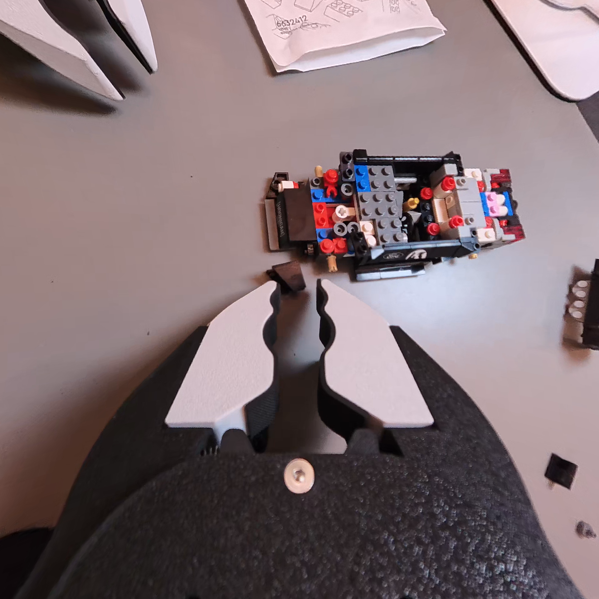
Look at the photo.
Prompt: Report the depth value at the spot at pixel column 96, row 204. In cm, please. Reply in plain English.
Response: Seen from the camera, the spot at pixel column 96, row 204 lies at a depth of 13.9 cm.

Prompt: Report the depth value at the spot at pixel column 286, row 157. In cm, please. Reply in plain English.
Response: Seen from the camera, the spot at pixel column 286, row 157 lies at a depth of 16.2 cm.

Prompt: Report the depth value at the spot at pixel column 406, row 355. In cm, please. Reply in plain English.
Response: Seen from the camera, the spot at pixel column 406, row 355 lies at a depth of 8.2 cm.

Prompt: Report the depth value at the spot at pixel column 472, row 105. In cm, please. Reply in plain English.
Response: Seen from the camera, the spot at pixel column 472, row 105 lies at a depth of 19.5 cm.

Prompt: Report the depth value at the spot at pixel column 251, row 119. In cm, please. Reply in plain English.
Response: Seen from the camera, the spot at pixel column 251, row 119 lies at a depth of 16.2 cm.

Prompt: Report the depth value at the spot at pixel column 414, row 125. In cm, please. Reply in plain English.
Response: Seen from the camera, the spot at pixel column 414, row 125 lies at a depth of 18.3 cm.

